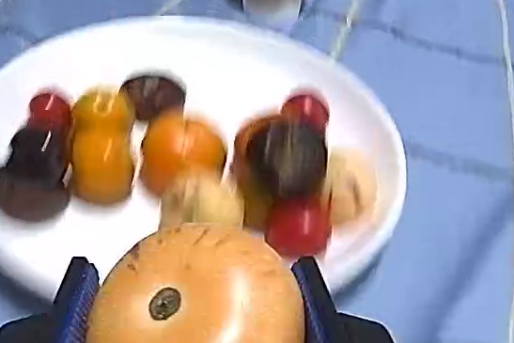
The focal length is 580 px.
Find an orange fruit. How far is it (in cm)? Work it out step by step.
Location: (179, 141)
Edge pixels: (142, 160), (218, 136)
Apparent size = √((218 - 142)² + (160 - 136)²) = 80 px
Real size ≈ 4.3 cm
Depth = focal length × real size / apparent size = 580 × 4.3 / 80 = 31.2 cm
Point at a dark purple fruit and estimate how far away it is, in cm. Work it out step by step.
Location: (288, 153)
Edge pixels: (284, 117), (291, 198)
Apparent size = √((291 - 284)² + (198 - 117)²) = 81 px
Real size ≈ 4.0 cm
Depth = focal length × real size / apparent size = 580 × 4.0 / 81 = 28.6 cm
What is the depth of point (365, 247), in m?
0.26
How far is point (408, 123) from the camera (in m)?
0.40
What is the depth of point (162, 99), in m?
0.36
